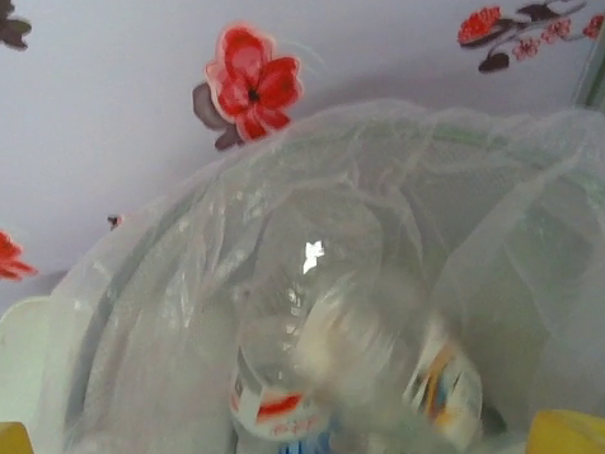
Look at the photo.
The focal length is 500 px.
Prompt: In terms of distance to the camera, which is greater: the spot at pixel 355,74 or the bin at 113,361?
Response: The spot at pixel 355,74.

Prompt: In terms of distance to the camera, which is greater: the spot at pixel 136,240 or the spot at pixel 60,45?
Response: The spot at pixel 60,45.

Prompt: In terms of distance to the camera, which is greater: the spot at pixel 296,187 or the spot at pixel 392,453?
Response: The spot at pixel 392,453.

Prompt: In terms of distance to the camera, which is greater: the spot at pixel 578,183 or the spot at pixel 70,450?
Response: The spot at pixel 578,183.

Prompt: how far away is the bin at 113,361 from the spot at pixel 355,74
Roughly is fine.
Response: 28 centimeters.

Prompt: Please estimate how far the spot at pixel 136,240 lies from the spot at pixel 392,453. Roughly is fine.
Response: 21 centimeters.

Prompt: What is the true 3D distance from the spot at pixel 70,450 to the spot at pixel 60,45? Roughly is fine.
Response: 27 centimeters.

